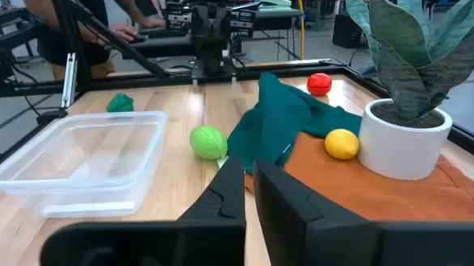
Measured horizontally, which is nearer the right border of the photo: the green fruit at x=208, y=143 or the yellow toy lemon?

the yellow toy lemon

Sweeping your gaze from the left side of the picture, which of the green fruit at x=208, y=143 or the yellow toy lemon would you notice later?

the yellow toy lemon

